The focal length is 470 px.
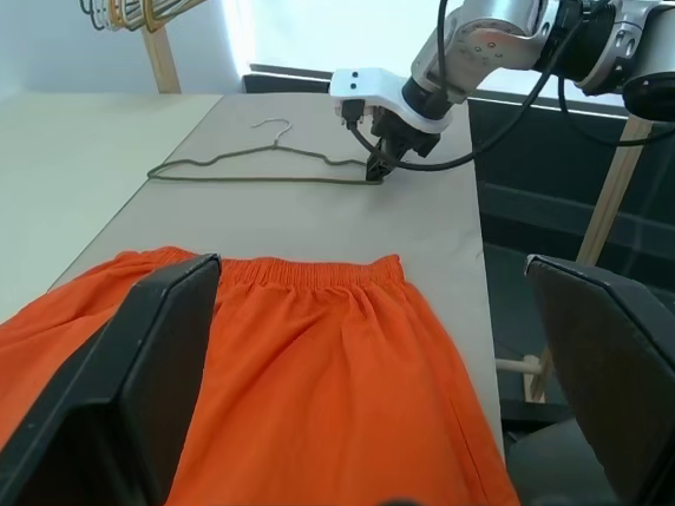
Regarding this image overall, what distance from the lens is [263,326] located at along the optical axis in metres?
0.359

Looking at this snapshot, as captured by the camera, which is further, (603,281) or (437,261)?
(437,261)

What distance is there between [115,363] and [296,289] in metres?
0.334

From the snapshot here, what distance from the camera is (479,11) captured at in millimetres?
356

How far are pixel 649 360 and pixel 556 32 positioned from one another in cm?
36.8

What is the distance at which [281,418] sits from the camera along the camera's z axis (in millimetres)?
292

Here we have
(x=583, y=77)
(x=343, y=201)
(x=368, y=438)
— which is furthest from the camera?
(x=343, y=201)

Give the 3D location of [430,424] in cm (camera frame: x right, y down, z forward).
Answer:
(5.4, 10.1, 27.6)

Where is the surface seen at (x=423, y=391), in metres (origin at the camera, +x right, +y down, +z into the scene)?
(0.053, 0.086, 0.291)

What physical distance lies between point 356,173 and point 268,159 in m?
0.121

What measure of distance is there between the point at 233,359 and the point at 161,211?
0.850 feet

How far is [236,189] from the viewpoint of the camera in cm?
54.9

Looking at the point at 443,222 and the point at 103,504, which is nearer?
the point at 103,504

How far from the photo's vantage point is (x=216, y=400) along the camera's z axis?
30.1 cm

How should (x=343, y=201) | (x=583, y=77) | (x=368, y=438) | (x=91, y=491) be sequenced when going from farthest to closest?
1. (x=343, y=201)
2. (x=583, y=77)
3. (x=368, y=438)
4. (x=91, y=491)

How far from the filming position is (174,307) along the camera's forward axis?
0.247 feet

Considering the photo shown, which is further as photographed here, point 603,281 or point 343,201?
point 343,201

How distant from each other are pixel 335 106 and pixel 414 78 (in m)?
0.082

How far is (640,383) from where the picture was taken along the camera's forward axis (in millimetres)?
69

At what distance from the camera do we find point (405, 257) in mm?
439

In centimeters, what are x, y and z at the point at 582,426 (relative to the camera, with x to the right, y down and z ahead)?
(4.4, 3.1, 8.4)

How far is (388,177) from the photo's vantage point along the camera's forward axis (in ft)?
1.794

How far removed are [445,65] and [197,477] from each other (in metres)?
0.371
